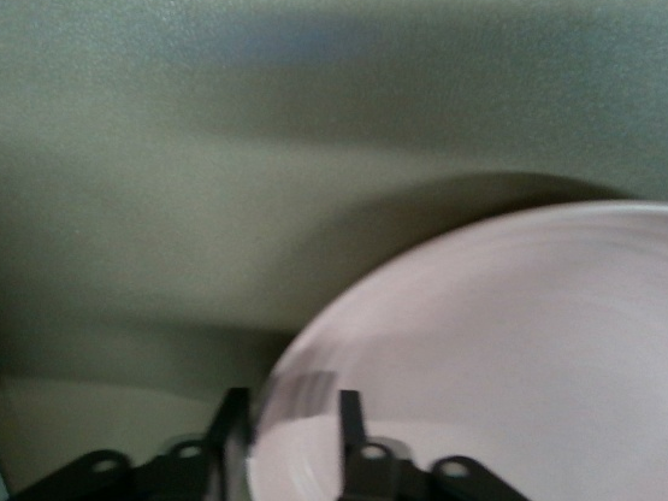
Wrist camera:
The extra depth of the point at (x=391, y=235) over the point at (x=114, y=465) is 32 millimeters.
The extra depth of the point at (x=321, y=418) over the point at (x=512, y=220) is 35 millimeters.
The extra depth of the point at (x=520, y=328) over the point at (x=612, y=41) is 29 millimeters.
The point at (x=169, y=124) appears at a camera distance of 130 millimeters.
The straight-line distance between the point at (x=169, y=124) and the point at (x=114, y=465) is 90 millimeters.
